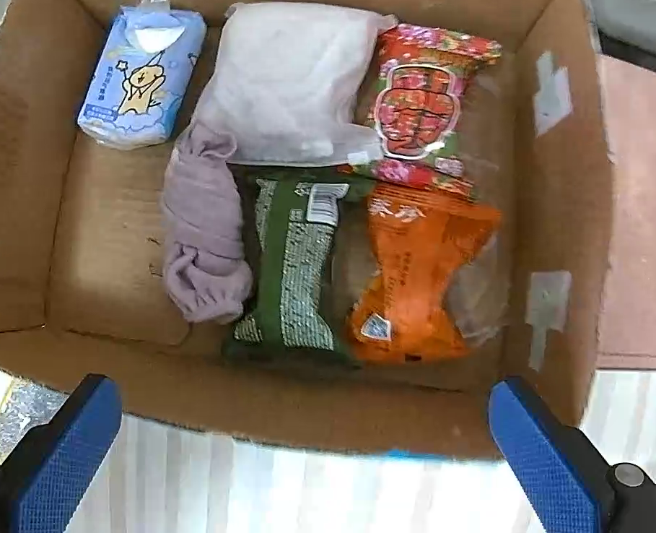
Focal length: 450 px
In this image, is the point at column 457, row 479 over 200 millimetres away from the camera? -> Yes
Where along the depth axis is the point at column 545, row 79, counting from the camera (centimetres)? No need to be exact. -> That's 23 centimetres.
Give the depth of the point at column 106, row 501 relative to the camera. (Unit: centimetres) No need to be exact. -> Estimated at 28 centimetres.
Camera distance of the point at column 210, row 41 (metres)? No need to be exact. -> Around 0.27 metres.
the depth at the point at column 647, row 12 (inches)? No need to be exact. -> Looks like 22 inches.
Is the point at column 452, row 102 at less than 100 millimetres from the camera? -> No
